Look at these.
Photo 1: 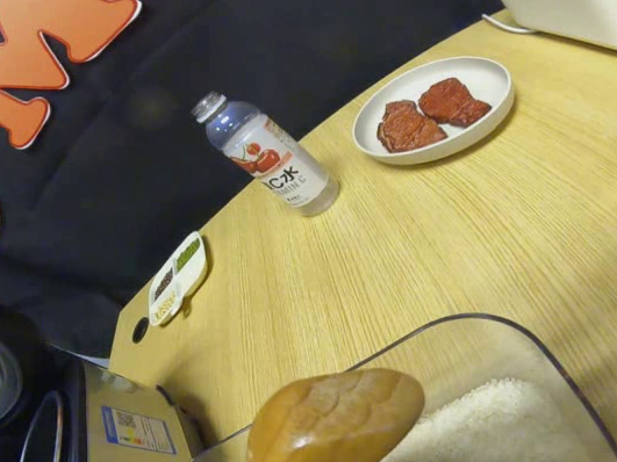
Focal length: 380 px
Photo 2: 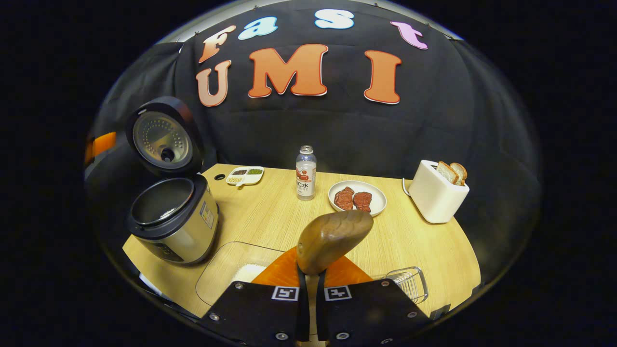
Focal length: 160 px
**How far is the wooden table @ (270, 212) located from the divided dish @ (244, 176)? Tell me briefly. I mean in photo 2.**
About 28.1 centimeters apart.

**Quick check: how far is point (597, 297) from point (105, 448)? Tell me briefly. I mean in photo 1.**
34.9 centimeters

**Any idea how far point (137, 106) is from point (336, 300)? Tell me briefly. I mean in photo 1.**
It comes to 49.9 centimeters.

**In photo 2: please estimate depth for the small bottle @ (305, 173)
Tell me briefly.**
That's 46.5 centimeters.

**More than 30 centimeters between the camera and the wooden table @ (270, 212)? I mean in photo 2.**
yes

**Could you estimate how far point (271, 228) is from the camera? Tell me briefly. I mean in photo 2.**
The depth is 39.9 centimeters.

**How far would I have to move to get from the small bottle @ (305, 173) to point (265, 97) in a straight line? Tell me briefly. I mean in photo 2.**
Estimated: 45.8 centimeters.

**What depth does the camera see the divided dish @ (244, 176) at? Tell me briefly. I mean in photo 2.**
I'd say 65.2 centimeters.

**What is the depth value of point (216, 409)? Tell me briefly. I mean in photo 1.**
It's about 34.3 centimeters away.

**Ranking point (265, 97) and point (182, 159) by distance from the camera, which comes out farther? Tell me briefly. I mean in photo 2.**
Point (265, 97) is further.

